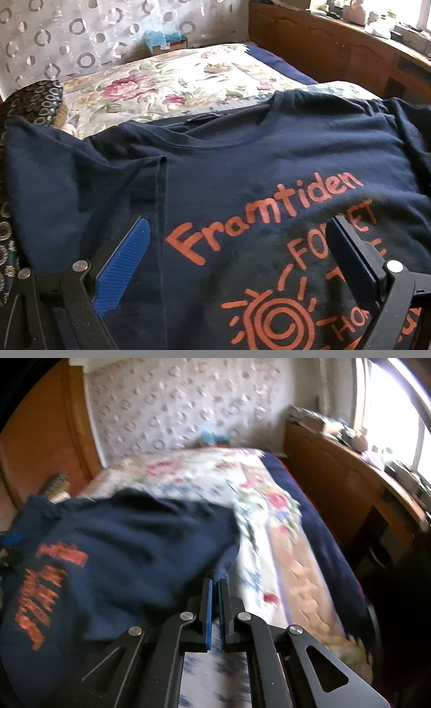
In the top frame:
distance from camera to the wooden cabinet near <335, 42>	45.5in.
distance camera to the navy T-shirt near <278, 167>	8.8in.
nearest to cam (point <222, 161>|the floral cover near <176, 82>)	Point <222, 161>.
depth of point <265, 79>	37.7in.
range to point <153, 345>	4.5in.
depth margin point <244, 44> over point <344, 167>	43.1in.
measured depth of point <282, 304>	5.4in.
